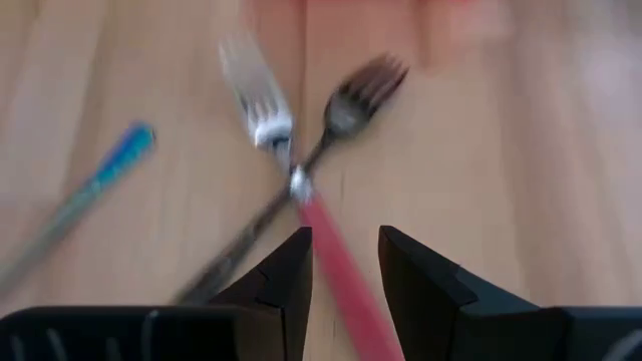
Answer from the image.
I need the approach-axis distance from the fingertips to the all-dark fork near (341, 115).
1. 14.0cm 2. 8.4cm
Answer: 2. 8.4cm
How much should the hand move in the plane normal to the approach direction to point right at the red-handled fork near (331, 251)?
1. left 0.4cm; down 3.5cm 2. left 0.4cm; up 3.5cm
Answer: 1. left 0.4cm; down 3.5cm
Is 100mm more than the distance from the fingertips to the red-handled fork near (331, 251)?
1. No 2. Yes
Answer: 2. Yes
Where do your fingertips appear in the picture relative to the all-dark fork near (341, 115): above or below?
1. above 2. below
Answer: 2. below
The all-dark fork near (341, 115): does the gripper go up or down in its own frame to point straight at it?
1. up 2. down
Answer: 1. up
